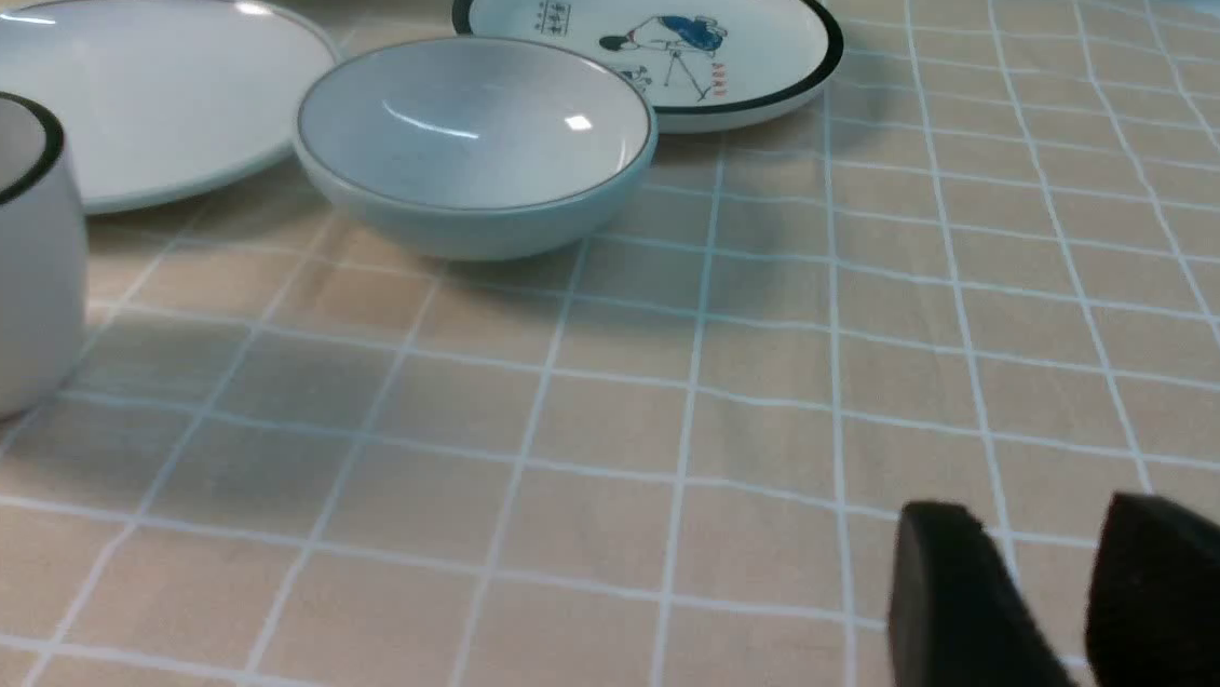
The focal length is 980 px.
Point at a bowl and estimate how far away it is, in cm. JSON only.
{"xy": [475, 120], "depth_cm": 40.9}
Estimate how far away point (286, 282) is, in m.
0.344
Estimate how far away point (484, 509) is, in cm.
27.8
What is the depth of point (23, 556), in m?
0.254
